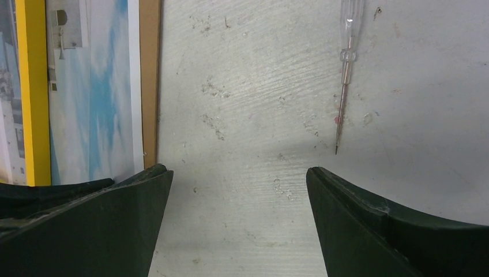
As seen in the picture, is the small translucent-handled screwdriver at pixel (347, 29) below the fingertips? no
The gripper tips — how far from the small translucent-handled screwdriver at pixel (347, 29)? 12.1 centimeters
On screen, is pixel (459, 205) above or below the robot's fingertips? below
